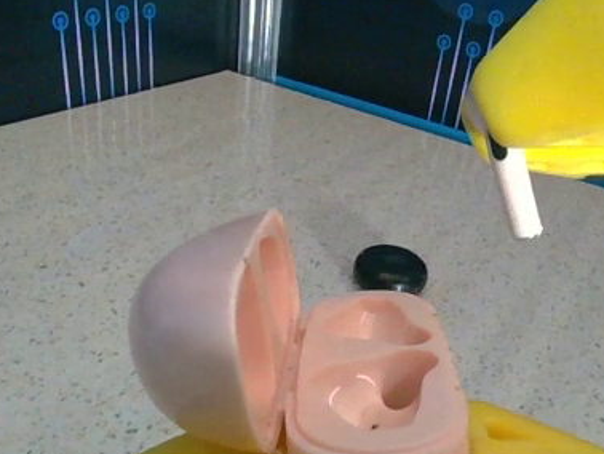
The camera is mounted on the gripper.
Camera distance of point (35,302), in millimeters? 375
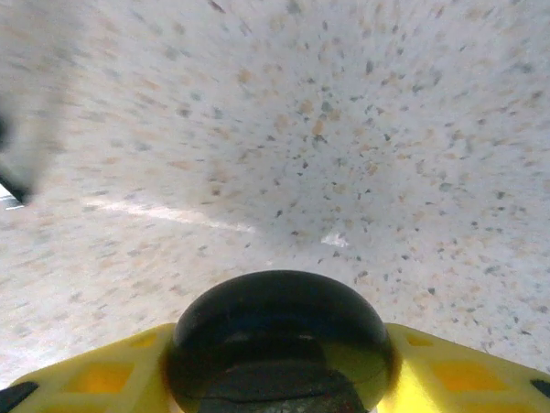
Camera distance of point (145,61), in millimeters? 105
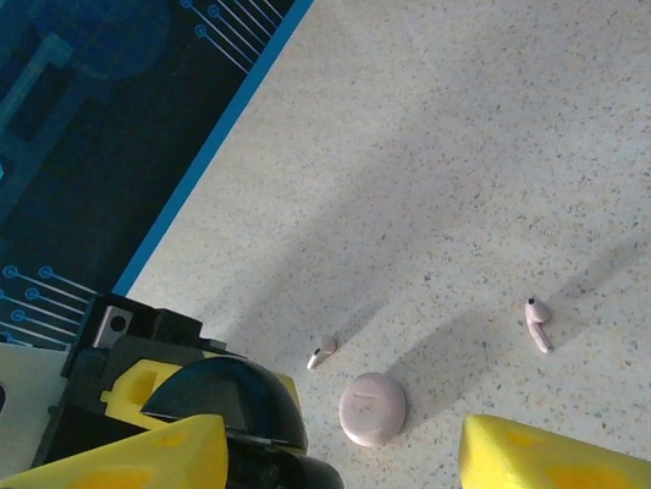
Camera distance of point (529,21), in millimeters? 416
